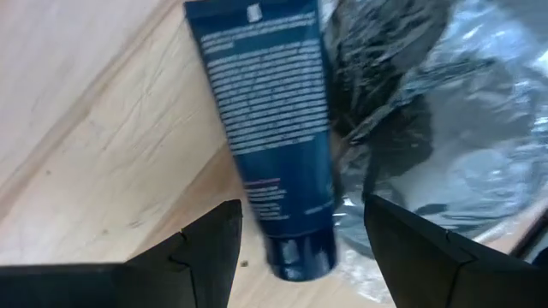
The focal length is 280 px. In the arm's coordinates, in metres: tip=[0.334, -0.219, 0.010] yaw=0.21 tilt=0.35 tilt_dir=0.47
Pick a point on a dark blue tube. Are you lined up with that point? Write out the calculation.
Dark blue tube: at (274, 128)
Spot straight below the gripper: (301, 205)
Offset right in the picture ≈ -0.014 m
Offset up in the picture ≈ 0.033 m
Picture right, in the arm's axes = (cos(yaw), sin(yaw)) = (cos(0.21), sin(0.21)) = (0.978, 0.208)
Picture up, in the arm's axes = (-sin(yaw), cos(yaw)) = (-0.208, 0.978)
Move = offset right × picture right + offset up × picture up = -0.014 × (0.978, 0.208) + 0.033 × (-0.208, 0.978) = (-0.021, 0.029) m
Target = tip + move = (0.334, -0.219) + (-0.021, 0.029) = (0.313, -0.190) m
Distance to move = √((-0.021)² + 0.029²) = 0.036 m
Lined up (within 0.02 m)? 0.036 ≥ 0.02, so no
